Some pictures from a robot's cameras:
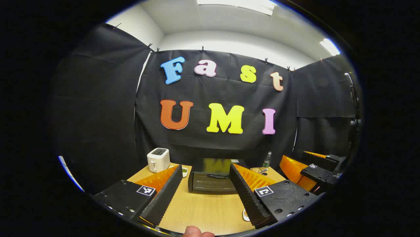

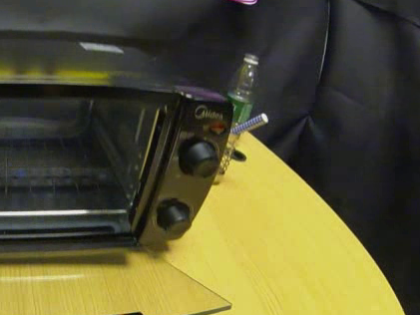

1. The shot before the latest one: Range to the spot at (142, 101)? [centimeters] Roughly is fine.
79
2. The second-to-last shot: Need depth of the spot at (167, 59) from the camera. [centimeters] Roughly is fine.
84
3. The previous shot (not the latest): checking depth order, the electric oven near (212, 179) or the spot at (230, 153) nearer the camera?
electric oven near (212, 179)
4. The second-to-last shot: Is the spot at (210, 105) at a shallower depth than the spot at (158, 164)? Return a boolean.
False
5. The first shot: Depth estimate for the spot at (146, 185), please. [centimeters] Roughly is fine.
7
